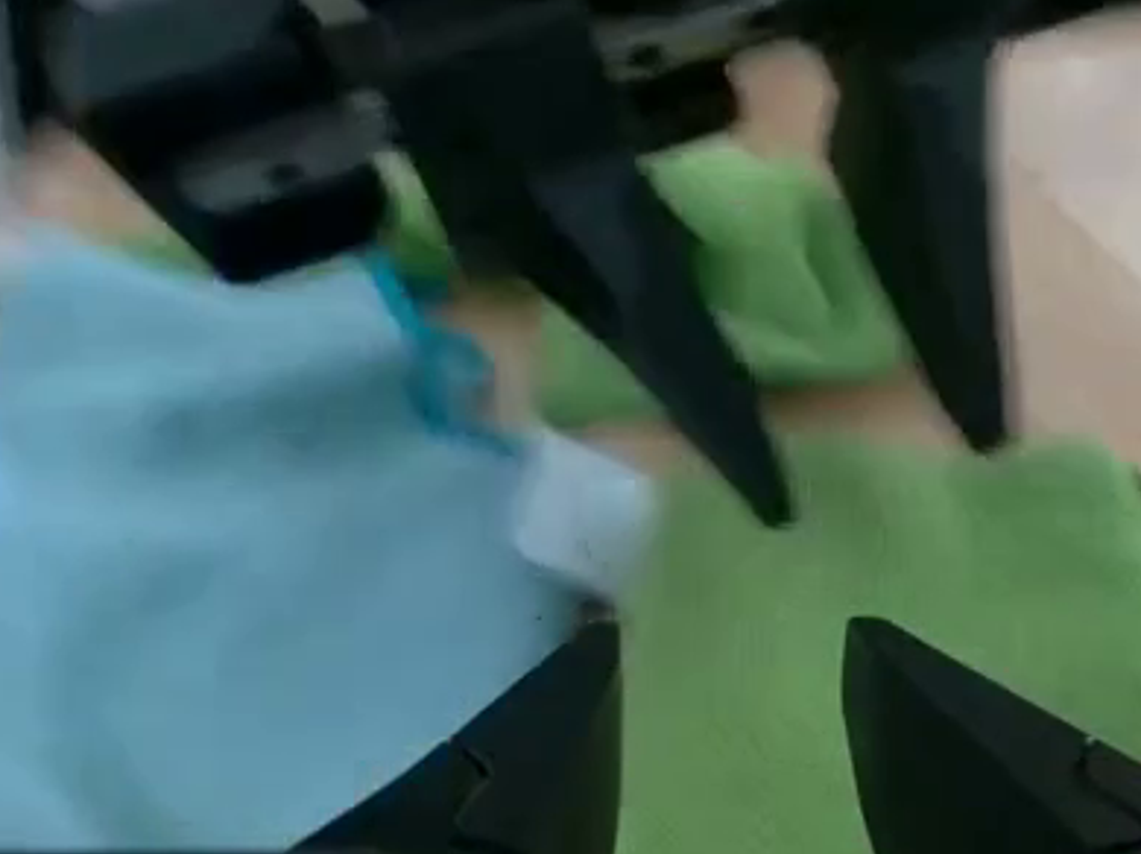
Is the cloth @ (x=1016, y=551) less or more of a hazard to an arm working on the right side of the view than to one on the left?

More

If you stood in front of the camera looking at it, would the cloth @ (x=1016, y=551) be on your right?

No

